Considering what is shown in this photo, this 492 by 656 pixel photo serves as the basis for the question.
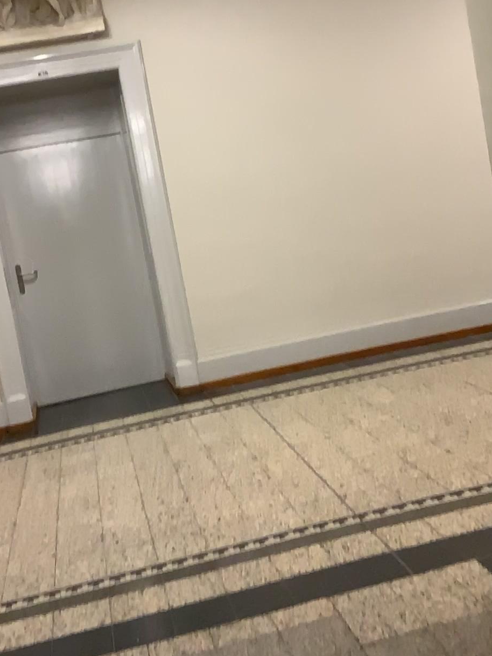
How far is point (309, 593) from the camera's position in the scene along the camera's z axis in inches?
115

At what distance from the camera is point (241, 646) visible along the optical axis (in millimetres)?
2674

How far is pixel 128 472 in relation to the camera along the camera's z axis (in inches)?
178

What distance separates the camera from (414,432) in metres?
4.40

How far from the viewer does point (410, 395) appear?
16.7ft

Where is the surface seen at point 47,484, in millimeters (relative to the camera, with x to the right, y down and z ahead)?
(-1040, 815, 4552)

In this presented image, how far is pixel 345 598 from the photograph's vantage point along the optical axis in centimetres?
286

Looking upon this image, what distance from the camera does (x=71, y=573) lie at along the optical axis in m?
3.40

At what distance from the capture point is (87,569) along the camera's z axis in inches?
134

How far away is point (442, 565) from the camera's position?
117 inches
